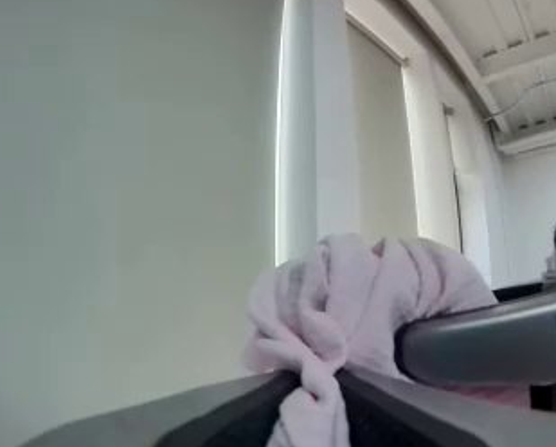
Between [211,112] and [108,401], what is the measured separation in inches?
32.48

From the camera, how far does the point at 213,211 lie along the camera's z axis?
0.775 metres

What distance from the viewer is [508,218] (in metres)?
2.497

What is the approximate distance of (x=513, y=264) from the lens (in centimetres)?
244.9

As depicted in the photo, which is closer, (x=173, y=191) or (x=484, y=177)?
(x=173, y=191)

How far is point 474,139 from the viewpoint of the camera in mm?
1981

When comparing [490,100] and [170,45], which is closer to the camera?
[170,45]

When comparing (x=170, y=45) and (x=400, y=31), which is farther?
(x=400, y=31)

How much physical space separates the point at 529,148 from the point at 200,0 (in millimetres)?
3619

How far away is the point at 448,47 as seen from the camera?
1.576 m

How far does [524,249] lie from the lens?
100.26 inches

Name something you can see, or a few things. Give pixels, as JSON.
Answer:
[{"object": "window blind", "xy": [31, 148]}]

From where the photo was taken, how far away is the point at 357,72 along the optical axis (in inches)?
51.41

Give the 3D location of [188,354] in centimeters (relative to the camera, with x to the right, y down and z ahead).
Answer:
(-24.4, 33.9, 66.3)

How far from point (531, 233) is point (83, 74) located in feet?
13.467

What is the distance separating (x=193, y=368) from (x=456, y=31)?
8.654 ft

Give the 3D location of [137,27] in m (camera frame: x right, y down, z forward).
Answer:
(-0.432, -0.582, 0.691)

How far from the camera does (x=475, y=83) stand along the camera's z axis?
1.885 meters
